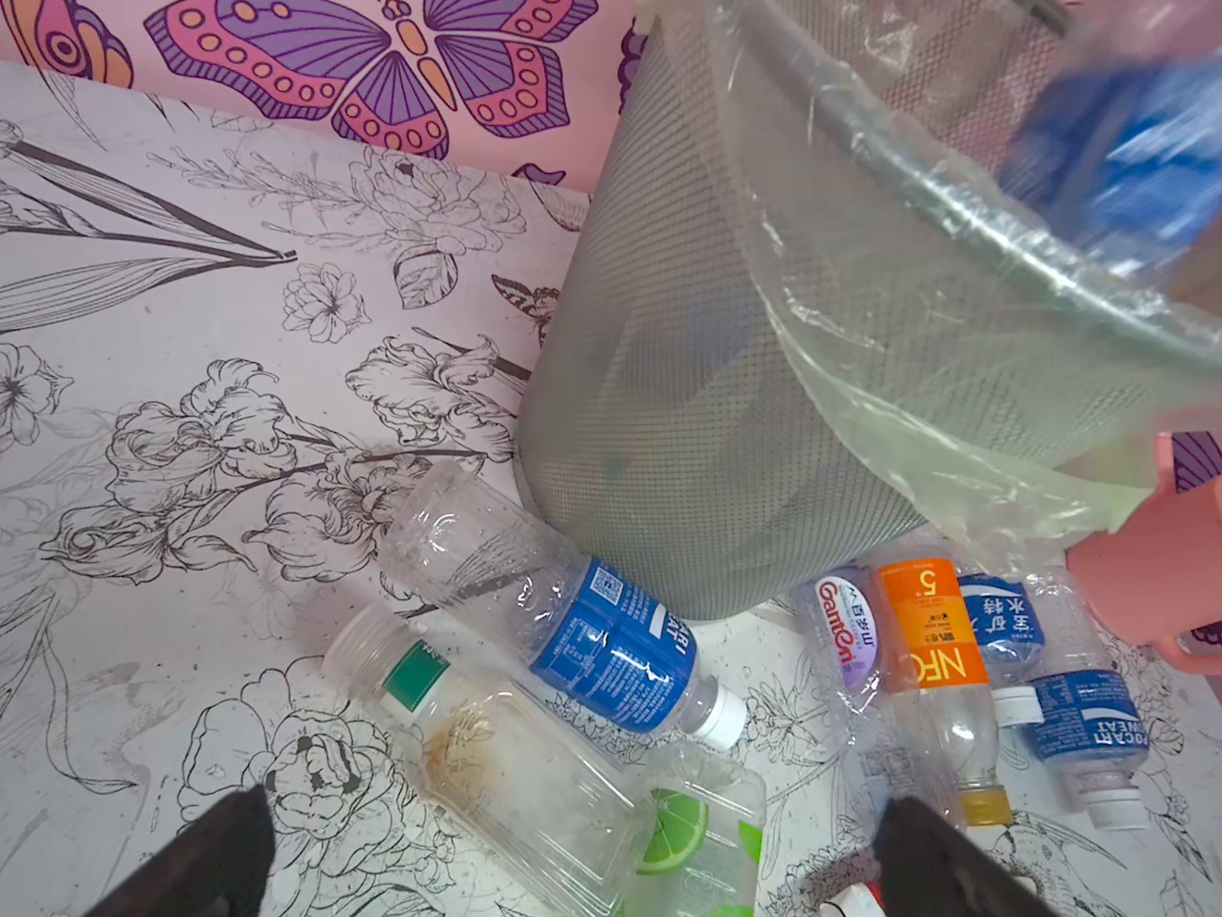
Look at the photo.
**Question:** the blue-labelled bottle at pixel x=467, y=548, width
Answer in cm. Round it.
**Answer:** about 6 cm

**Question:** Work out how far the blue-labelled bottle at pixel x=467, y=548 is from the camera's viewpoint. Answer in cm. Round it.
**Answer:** about 35 cm

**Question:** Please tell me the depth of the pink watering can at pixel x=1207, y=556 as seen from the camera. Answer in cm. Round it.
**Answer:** about 48 cm

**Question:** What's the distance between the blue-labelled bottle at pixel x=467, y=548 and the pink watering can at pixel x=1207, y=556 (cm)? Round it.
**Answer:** about 56 cm

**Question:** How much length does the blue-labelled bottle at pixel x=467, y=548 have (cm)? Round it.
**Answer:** about 23 cm

